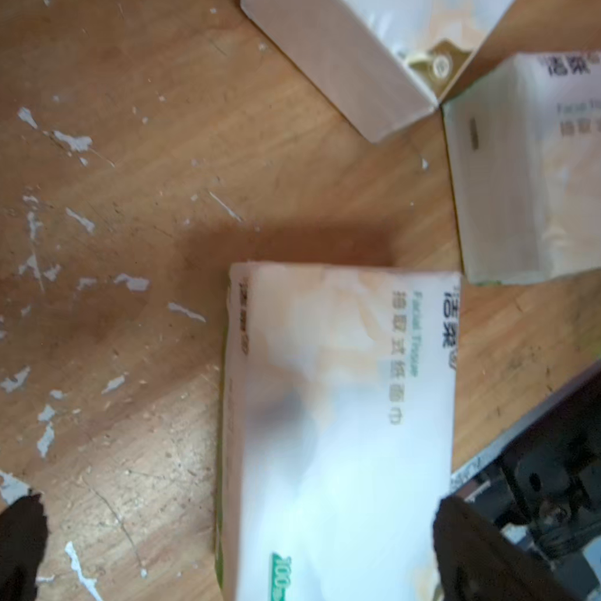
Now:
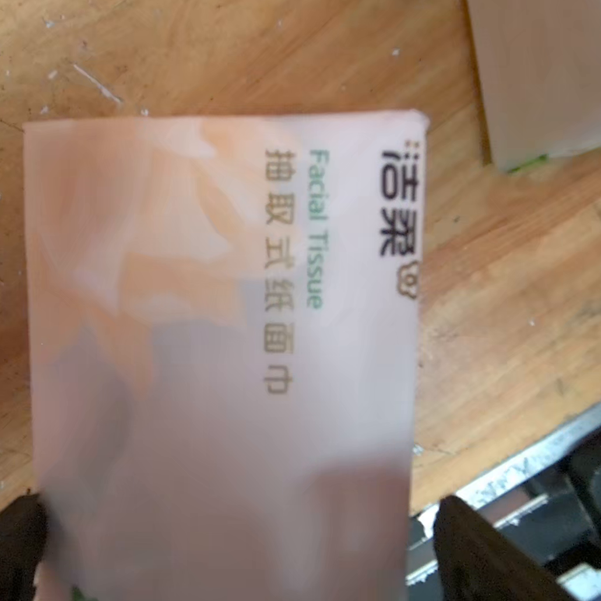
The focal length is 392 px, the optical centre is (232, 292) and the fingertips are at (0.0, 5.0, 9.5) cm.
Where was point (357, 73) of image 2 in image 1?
[390, 215]
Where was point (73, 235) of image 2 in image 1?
[287, 336]
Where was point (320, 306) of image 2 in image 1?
[416, 375]
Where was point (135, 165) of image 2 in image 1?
[326, 298]
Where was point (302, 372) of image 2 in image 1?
[407, 411]
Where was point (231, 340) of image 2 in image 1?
[373, 394]
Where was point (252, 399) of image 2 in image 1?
[383, 427]
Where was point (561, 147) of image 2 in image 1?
[509, 281]
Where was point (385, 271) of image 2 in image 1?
[444, 355]
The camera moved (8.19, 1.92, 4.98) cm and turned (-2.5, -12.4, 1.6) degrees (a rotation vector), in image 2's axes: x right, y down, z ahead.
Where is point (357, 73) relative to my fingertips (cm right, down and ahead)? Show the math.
Match in image 1: (390, 215)
Lens distortion: small
Without the rotation = (390, 215) rotated by (2.5, 12.4, -1.6) degrees = (499, 180)
Parallax in x = 499 - 357 = 142 px
Pixels from centre = 499 - 232 = 267 px
Depth = (focal length * move right - pixels from centre * move ahead) / parallax = (392 * 8.19 - 267 * 4.98) / 142 = (3210.48 - 1329.66) / 142 = 1880.82 / 142 = 13.2 cm
Right of the camera ≈ 4.2 cm
Down from the camera ≈ -6.9 cm
From the fingertips = (right, down, depth) - fingertips = (4.2, -6.9, 13.2) - (0.0, 5.0, 9.5) = (4.2, -11.9, 3.7) cm
Is that point where the fingertips would close? no
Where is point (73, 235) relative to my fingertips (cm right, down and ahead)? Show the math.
Match in image 1: (287, 336)
Lens distortion: small
Without the rotation = (287, 336) rotated by (2.5, 12.4, -1.6) degrees = (378, 318)
Parallax in x = 378 - 73 = 305 px
Pixels from centre = 378 - 232 = 146 px
Depth = (focal length * move right - pixels from centre * move ahead) / parallax = (392 * 8.19 - 146 * 4.98) / 305 = (3210.48 - 727.08) / 305 = 2483.4 / 305 = 8.1 cm
Right of the camera = (x - centre x) * depth / focal length = (73 - 232) * 8.1 / 392 = -3.3 cm
Down from the camera = (y - centre y) * depth / focal length = (235 - 292) * 8.1 / 392 = -1.2 cm
From the fingertips = (right, down, depth) - fingertips = (-3.3, -1.2, 8.1) - (0.0, 5.0, 9.5) = (-3.3, -6.2, -1.4) cm
Is that point where the fingertips would close? no
